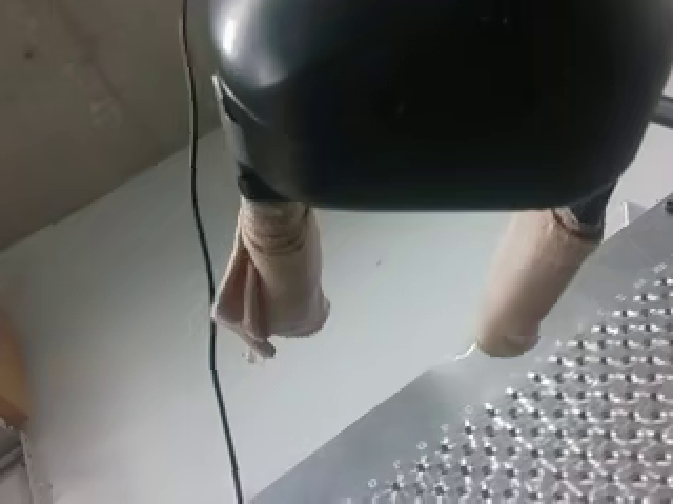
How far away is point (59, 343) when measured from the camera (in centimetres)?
178.1

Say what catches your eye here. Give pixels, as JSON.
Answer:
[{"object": "thin black wire", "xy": [198, 221]}]

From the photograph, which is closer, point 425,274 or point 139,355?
point 425,274

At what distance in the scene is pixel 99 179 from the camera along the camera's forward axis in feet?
7.717

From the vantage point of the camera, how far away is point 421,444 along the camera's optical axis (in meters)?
0.416

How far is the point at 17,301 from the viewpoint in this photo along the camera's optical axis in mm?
2016

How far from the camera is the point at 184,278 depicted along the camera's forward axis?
72.21 inches

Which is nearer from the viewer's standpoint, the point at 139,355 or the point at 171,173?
the point at 139,355

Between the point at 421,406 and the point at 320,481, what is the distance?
0.085 meters

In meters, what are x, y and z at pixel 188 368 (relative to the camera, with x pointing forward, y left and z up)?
(1.558, 0.357, -0.282)

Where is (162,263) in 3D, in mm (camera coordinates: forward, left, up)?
(1922, 512, -35)

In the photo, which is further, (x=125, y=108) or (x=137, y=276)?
(x=125, y=108)

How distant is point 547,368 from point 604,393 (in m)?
0.041

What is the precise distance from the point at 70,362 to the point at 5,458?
0.915 feet

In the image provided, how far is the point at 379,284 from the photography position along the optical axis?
1.552 metres

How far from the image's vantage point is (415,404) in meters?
0.441

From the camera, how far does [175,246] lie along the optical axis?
1.969 meters

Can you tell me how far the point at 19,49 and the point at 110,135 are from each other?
38.7 centimetres
